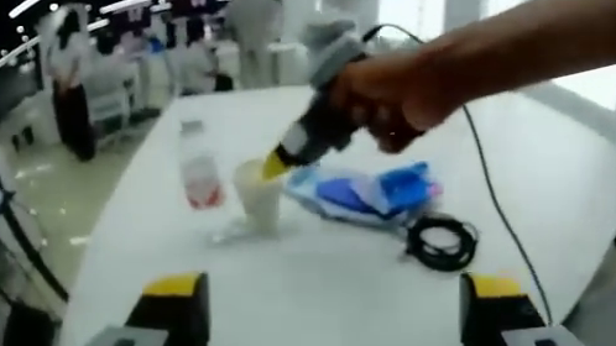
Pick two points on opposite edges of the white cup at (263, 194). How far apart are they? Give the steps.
Physical size ≈ 5.7 cm
Edges: (242, 203), (281, 188)
Size in pixels = √((281 − 242)² + (203 − 188)²) = 42 px
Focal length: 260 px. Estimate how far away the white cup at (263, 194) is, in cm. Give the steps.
Distance from the camera = focal length × physical size / size in pixels = 260 × 5.7 / 42 = 35.3 cm
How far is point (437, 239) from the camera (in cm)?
35.7
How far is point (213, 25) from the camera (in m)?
2.320
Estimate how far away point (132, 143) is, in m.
2.264
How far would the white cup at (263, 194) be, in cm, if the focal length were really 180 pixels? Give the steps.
Distance from the camera = focal length × physical size / size in pixels = 180 × 5.7 / 42 = 24.4 cm
